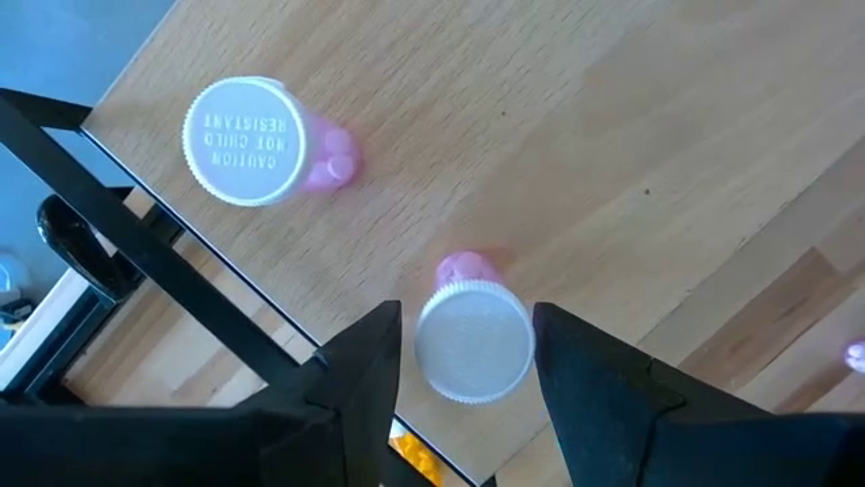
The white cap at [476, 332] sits 9 centimeters from the camera.
